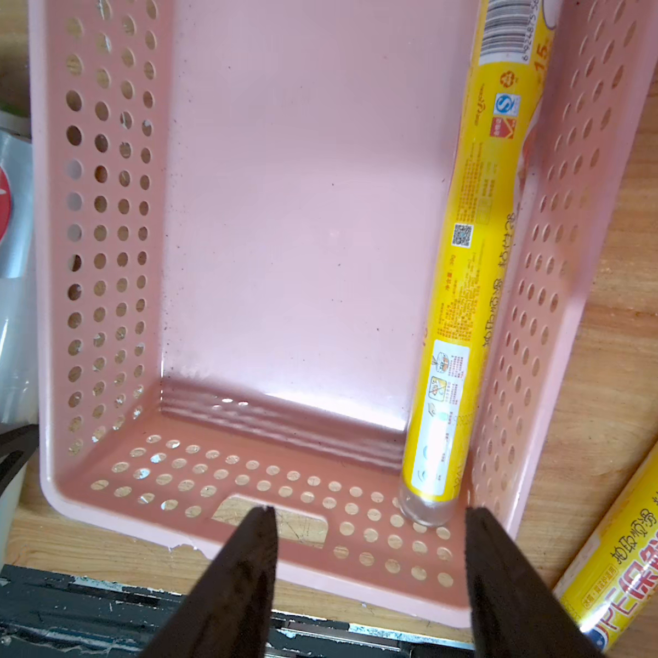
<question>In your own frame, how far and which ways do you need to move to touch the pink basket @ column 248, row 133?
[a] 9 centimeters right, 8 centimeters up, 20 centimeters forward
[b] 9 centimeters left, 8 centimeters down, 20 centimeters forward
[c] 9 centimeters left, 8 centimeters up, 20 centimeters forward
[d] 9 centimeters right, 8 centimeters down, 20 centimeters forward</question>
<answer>[c] 9 centimeters left, 8 centimeters up, 20 centimeters forward</answer>
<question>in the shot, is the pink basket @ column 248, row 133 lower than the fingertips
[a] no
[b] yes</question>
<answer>[a] no</answer>
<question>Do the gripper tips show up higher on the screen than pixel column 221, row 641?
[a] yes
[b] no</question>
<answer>[a] yes</answer>
